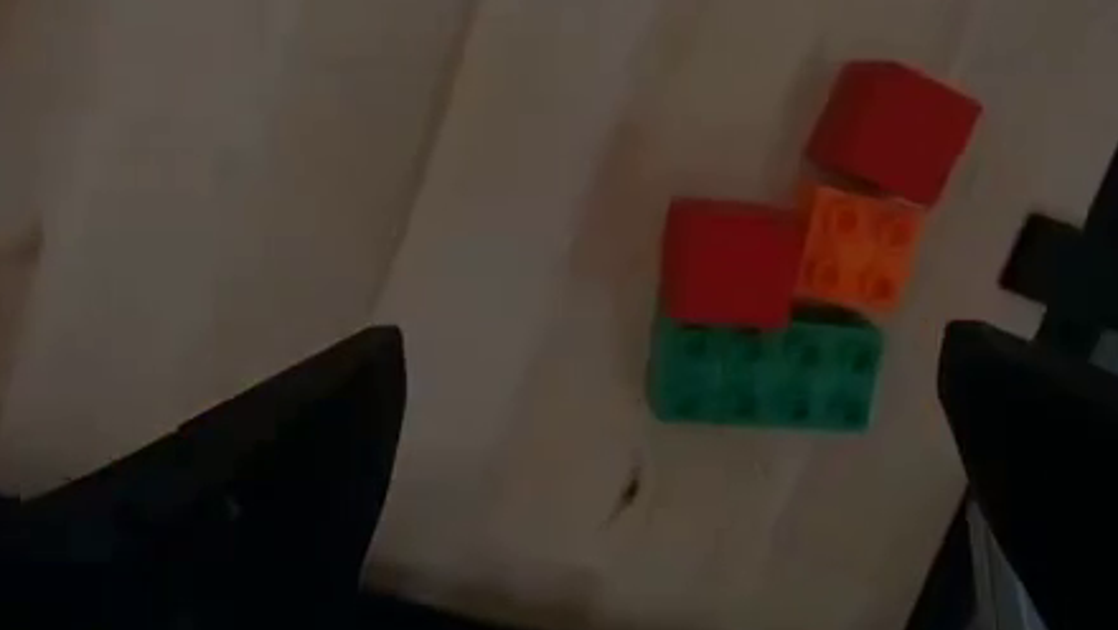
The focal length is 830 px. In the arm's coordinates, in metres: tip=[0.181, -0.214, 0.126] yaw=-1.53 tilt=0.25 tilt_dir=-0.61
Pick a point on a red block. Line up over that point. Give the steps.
Red block: pixel (895, 120)
Going straight down, the gripper lands at: (573, 213)
Error right in the picture ≈ 0.081 m
Error up in the picture ≈ 0.027 m
Picture right, in the arm's axes = (cos(yaw), sin(yaw)) = (cos(-1.53), sin(-1.53)) = (0.041, -0.999)
Picture up, in the arm's axes = (-sin(yaw), cos(yaw)) = (0.999, 0.041)
Move = error right × picture right + error up × picture up = 0.081 × (0.041, -0.999) + 0.027 × (0.999, 0.041) = (0.030, -0.080) m
Target = tip + move = (0.181, -0.214) + (0.030, -0.080) = (0.211, -0.294) m
Length of the move = √(0.030² + (-0.080)²) = 0.085 m
Lined up before moving (within 0.02 m)? 0.085 ≥ 0.02, so no
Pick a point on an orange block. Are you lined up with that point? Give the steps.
Orange block: pixel (862, 227)
Going straight down, the gripper lands at: (573, 213)
Error right in the picture ≈ 0.075 m
Error up in the picture ≈ -0.002 m
Picture right, in the arm's axes = (cos(yaw), sin(yaw)) = (cos(-1.53), sin(-1.53)) = (0.041, -0.999)
Picture up, in the arm's axes = (-sin(yaw), cos(yaw)) = (0.999, 0.041)
Move = error right × picture right + error up × picture up = 0.075 × (0.041, -0.999) + (-0.002) × (0.999, 0.041) = (0.001, -0.075) m
Target = tip + move = (0.181, -0.214) + (0.001, -0.075) = (0.182, -0.289) m
Length of the move = √(0.001² + (-0.075)²) = 0.075 m
Lined up (within 0.02 m)? 0.075 ≥ 0.02, so no
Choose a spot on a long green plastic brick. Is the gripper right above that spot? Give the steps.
Long green plastic brick: pixel (788, 379)
Going straight down, the gripper lands at: (573, 213)
Error right in the picture ≈ 0.058 m
Error up in the picture ≈ -0.046 m
Picture right, in the arm's axes = (cos(yaw), sin(yaw)) = (cos(-1.53), sin(-1.53)) = (0.041, -0.999)
Picture up, in the arm's axes = (-sin(yaw), cos(yaw)) = (0.999, 0.041)
Move = error right × picture right + error up × picture up = 0.058 × (0.041, -0.999) + (-0.046) × (0.999, 0.041) = (-0.044, -0.060) m
Target = tip + move = (0.181, -0.214) + (-0.044, -0.060) = (0.137, -0.274) m
Length of the move = √((-0.044)² + (-0.060)²) = 0.074 m
Lined up (within 0.02 m)? 0.074 ≥ 0.02, so no
